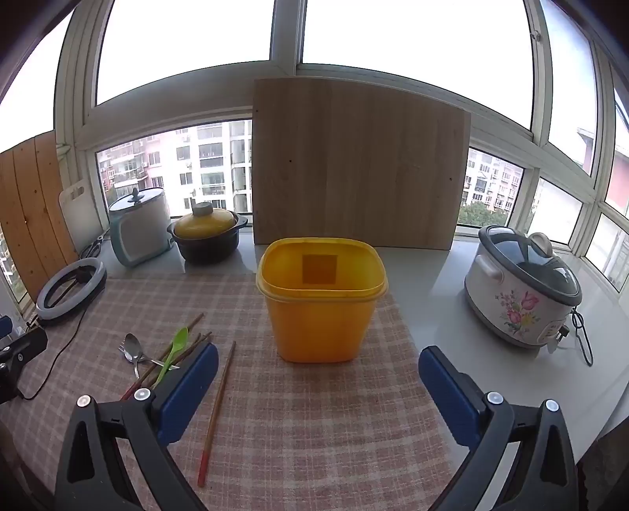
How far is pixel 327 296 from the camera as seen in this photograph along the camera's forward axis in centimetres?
23.6

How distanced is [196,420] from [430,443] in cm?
29.5

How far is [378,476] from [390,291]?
34.8cm

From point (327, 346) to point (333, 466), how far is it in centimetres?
15.3

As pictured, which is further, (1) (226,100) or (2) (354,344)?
(1) (226,100)

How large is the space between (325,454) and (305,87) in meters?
0.65

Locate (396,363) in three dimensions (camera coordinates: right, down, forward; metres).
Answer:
(0.120, 0.133, 0.329)

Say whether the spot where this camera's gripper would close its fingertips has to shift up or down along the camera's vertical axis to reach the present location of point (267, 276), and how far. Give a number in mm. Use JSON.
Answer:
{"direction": "up", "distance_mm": 33}

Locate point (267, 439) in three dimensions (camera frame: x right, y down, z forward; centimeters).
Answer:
(-5.8, 19.5, 23.2)

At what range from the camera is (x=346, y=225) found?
59.1 cm

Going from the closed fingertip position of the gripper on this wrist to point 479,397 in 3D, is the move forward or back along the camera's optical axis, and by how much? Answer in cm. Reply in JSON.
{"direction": "back", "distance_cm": 6.7}

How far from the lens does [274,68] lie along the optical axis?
40.8 centimetres

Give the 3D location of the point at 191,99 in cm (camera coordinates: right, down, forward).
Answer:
(-30.9, -43.0, 42.2)

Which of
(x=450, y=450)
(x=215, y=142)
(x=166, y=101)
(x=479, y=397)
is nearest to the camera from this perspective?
(x=479, y=397)

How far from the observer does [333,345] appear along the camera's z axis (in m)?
0.30

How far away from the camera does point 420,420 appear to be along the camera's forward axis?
251 mm

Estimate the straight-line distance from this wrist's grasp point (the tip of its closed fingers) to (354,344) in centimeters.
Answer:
19.2

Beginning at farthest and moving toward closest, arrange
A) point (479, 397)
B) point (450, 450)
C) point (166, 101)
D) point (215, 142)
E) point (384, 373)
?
point (215, 142)
point (166, 101)
point (384, 373)
point (450, 450)
point (479, 397)

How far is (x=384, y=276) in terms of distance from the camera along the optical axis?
0.26 metres

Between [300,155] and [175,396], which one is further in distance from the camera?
[300,155]

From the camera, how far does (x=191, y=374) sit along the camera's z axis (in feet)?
0.25

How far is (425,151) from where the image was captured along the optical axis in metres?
0.50

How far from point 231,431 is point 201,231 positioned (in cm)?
39.1

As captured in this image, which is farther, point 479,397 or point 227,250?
point 227,250

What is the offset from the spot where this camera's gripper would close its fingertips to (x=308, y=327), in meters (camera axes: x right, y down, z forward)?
(-0.010, 0.024, 0.139)

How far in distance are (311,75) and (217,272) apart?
53.3 centimetres

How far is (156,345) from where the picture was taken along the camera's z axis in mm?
320
